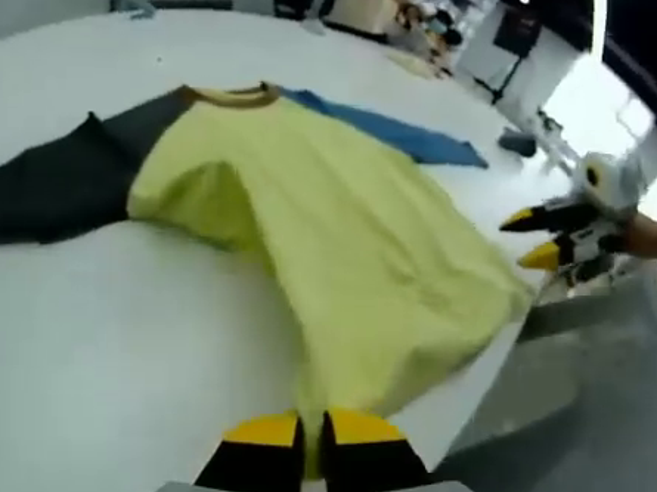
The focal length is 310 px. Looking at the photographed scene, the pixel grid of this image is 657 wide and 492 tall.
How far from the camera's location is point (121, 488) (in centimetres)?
9.0

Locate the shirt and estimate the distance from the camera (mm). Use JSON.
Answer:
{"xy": [337, 235], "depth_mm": 252}

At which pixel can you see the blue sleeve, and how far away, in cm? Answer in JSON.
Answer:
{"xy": [389, 132], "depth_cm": 46.1}

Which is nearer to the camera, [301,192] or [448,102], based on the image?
[301,192]

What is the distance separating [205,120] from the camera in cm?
29.4

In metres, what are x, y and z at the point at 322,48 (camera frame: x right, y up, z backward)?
(-0.010, 0.566, -0.770)

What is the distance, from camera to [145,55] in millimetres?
386

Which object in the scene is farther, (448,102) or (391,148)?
(448,102)

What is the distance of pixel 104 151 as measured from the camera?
0.691ft

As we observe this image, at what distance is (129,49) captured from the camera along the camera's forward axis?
39.0cm

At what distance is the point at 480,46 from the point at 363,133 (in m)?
5.226

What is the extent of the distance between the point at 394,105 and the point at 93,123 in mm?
544

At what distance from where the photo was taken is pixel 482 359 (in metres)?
0.233

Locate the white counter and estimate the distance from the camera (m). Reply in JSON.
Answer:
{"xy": [56, 361], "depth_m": 0.112}

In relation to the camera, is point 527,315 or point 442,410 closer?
point 442,410

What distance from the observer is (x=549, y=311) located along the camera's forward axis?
0.305 meters

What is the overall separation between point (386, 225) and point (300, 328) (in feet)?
0.447

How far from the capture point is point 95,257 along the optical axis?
0.160 metres

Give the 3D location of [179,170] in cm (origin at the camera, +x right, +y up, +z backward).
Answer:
(-11.9, 6.3, -23.0)

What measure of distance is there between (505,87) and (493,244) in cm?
218.1
